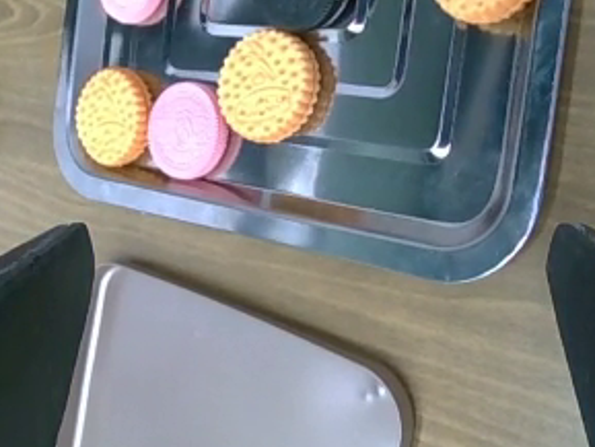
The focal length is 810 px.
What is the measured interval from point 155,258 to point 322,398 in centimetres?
11.1

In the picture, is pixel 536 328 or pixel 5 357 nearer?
pixel 5 357

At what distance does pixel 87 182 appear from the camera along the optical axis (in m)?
0.401

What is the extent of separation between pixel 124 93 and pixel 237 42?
64 mm

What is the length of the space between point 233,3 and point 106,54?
0.086m

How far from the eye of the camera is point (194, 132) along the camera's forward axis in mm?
362

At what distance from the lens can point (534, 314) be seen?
280mm

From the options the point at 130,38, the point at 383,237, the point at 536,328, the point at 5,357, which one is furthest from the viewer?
the point at 130,38

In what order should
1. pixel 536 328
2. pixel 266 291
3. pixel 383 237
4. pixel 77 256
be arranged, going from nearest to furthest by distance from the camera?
pixel 77 256
pixel 536 328
pixel 383 237
pixel 266 291

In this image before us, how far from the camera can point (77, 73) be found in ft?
1.341

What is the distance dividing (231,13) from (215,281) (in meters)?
0.121

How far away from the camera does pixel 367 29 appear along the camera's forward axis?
0.317 m

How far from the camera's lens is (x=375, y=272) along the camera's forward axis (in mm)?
317

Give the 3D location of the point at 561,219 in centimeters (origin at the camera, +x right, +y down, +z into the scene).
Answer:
(9.0, -0.2, 27.4)

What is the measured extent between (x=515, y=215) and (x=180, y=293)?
0.170m

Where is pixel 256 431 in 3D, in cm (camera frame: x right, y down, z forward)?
(-1.8, 8.9, 35.3)

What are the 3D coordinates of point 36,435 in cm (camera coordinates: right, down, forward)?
(-4.0, 3.2, 12.6)

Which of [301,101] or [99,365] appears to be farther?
[99,365]

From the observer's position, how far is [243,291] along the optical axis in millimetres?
357

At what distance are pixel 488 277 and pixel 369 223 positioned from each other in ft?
0.171

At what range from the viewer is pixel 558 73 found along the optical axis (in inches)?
10.40

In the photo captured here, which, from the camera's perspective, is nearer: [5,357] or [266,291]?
[5,357]

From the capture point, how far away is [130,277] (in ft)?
1.305
